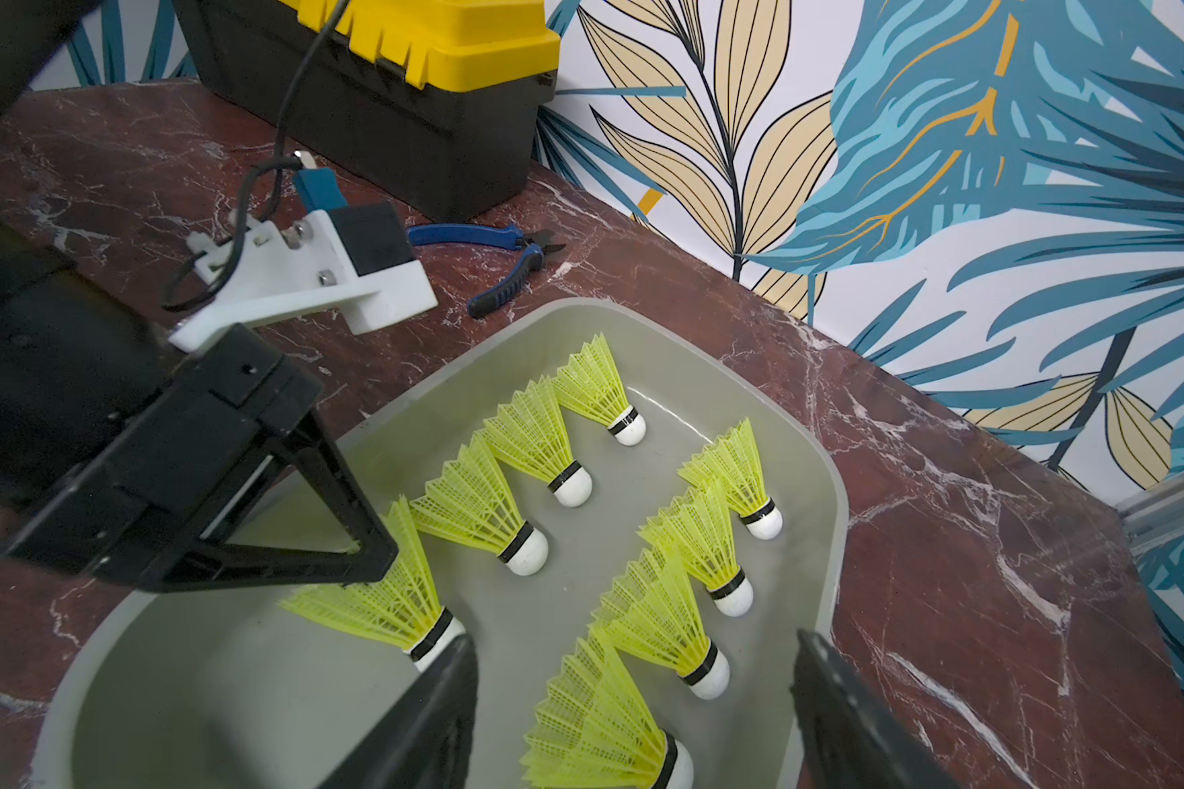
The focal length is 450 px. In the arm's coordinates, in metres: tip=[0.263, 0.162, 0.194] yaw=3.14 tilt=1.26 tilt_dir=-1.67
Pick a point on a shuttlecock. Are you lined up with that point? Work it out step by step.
Shuttlecock: pixel (391, 599)
Going straight down, the gripper lands at: (532, 776)
Error right in the picture ≈ -0.079 m
Error up in the picture ≈ 0.057 m
Picture right, in the arm's axes = (cos(yaw), sin(yaw)) = (cos(3.14), sin(3.14)) = (-1.000, 0.002)
Picture up, in the arm's axes = (-sin(yaw), cos(yaw)) = (-0.002, -1.000)
Move = error right × picture right + error up × picture up = -0.079 × (-1.000, 0.002) + 0.057 × (-0.002, -1.000) = (0.079, -0.057) m
Target = tip + move = (0.263, 0.162) + (0.079, -0.057) = (0.342, 0.105) m
Distance to move = √(0.079² + (-0.057)²) = 0.097 m
Lined up (within 0.02 m)? 0.097 ≥ 0.02, so no
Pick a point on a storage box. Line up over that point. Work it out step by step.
Storage box: pixel (210, 697)
Going straight down, the gripper lands at: (532, 776)
Error right in the picture ≈ -0.143 m
Error up in the picture ≈ 0.022 m
Picture right, in the arm's axes = (cos(yaw), sin(yaw)) = (cos(3.14), sin(3.14)) = (-1.000, 0.002)
Picture up, in the arm's axes = (-sin(yaw), cos(yaw)) = (-0.002, -1.000)
Move = error right × picture right + error up × picture up = -0.143 × (-1.000, 0.002) + 0.022 × (-0.002, -1.000) = (0.143, -0.022) m
Target = tip + move = (0.263, 0.162) + (0.143, -0.022) = (0.406, 0.140) m
Distance to move = √(0.143² + (-0.022)²) = 0.145 m
Lined up before the move (within 0.02 m)? 0.145 ≥ 0.02, so no
